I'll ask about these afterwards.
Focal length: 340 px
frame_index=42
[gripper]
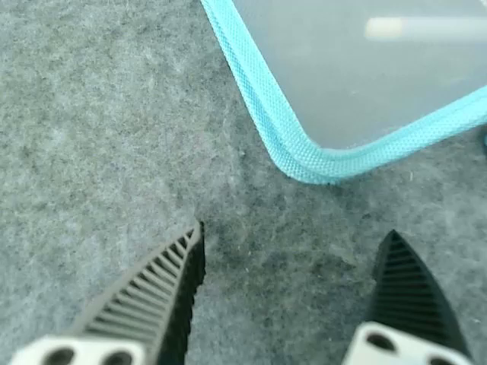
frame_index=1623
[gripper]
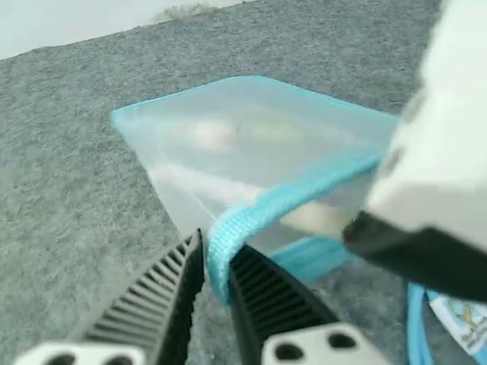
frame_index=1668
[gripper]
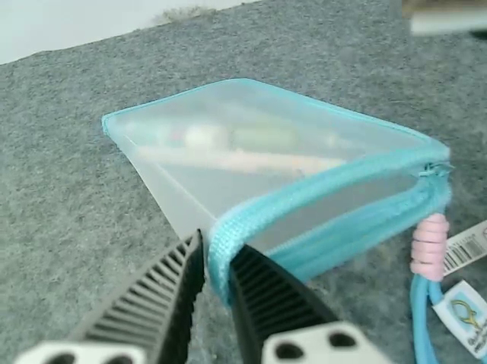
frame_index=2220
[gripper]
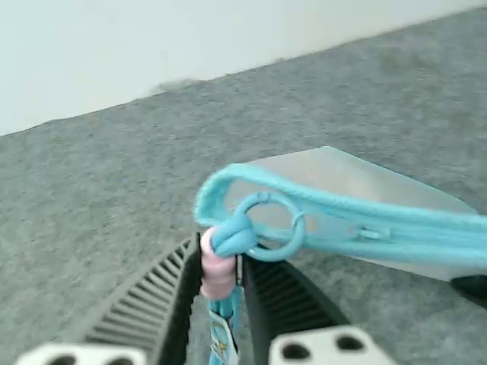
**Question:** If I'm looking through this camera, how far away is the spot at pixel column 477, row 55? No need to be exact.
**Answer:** Roughly 13 inches

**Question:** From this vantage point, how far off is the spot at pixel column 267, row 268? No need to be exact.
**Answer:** Roughly 4 inches

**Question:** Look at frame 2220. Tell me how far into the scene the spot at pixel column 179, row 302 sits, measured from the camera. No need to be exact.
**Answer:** Roughly 4 inches

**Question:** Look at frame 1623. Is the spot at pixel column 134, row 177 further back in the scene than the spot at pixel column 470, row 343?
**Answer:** Yes

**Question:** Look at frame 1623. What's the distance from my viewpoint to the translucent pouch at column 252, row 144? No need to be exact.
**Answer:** Roughly 10 inches

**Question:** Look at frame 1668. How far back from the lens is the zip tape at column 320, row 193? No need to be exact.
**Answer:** Roughly 5 inches

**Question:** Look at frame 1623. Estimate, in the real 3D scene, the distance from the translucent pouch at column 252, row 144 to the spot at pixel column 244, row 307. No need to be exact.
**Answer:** Roughly 6 inches

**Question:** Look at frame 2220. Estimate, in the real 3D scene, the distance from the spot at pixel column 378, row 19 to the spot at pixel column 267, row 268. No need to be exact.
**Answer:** Roughly 16 inches

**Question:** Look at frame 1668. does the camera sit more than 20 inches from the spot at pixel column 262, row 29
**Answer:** No

